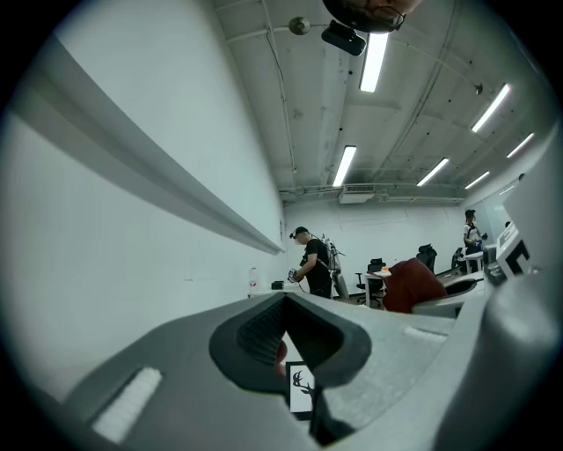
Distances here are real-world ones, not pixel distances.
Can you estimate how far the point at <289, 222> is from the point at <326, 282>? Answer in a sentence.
Measured point to point, the point at <326, 282> and the point at <289, 222> are 263 centimetres apart.
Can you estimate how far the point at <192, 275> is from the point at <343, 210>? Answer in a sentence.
Measured point to point, the point at <343, 210> and the point at <192, 275> are 409 centimetres apart.
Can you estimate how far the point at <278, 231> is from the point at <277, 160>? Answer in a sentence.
Measured point to point, the point at <277, 160> and the point at <278, 231> are 148 centimetres apart.
